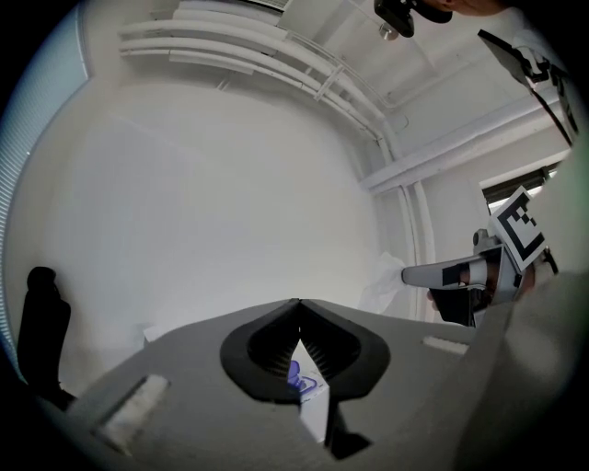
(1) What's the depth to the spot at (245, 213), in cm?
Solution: It's 73.3cm away.
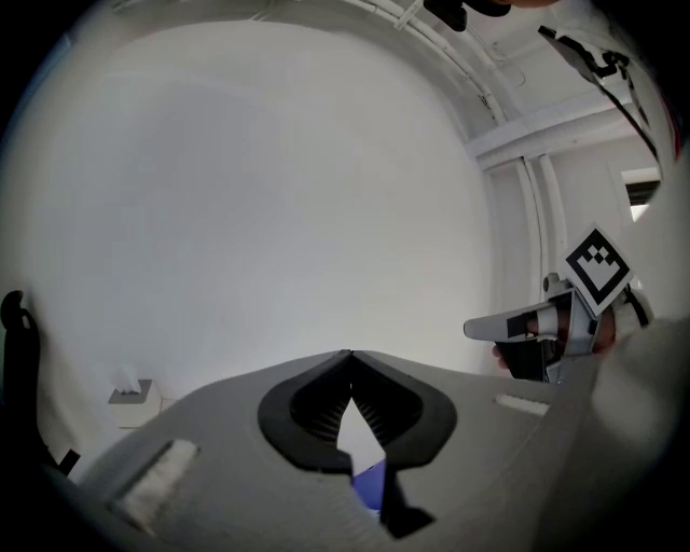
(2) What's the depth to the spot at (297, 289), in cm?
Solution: It's 40.3cm away.
